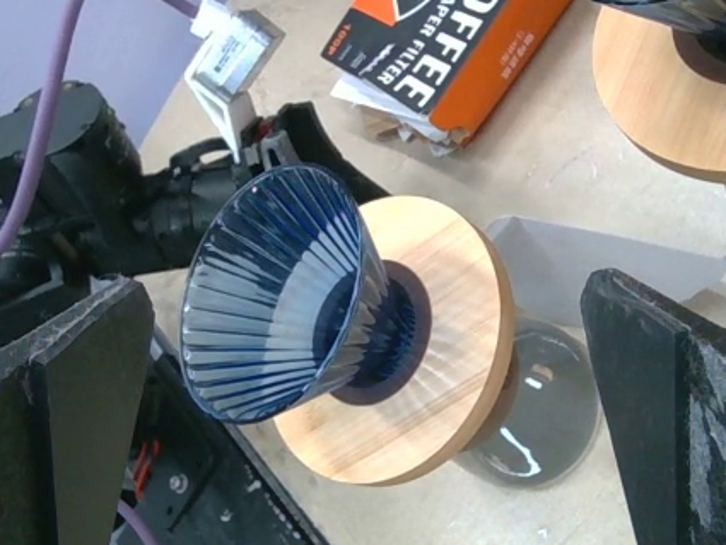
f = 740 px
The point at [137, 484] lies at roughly 56.5 centimetres from the camera.
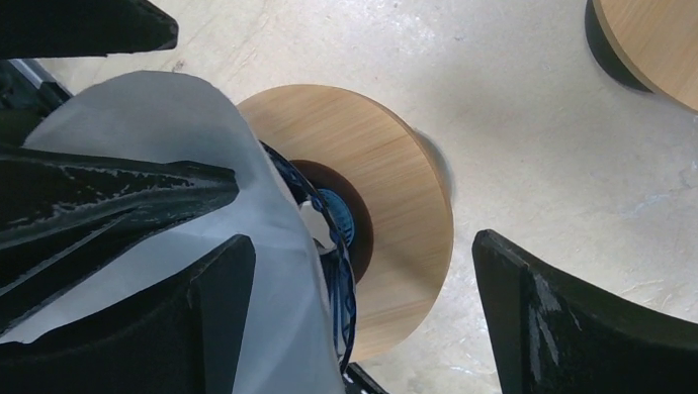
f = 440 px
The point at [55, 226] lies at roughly 7.6 centimetres from the camera.
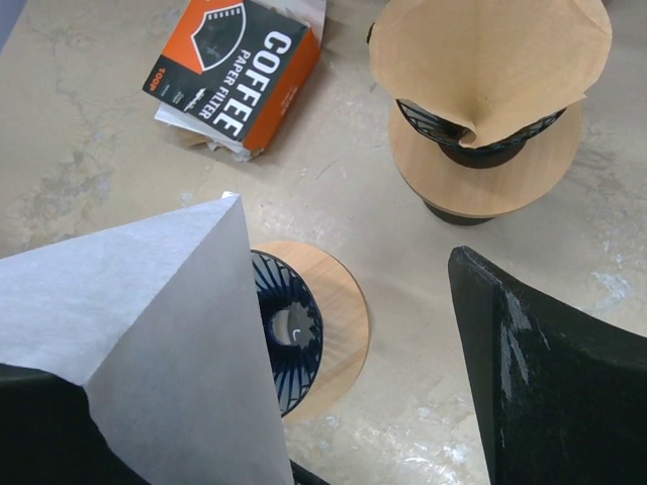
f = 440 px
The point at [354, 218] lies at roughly 43.7 centimetres from the camera.
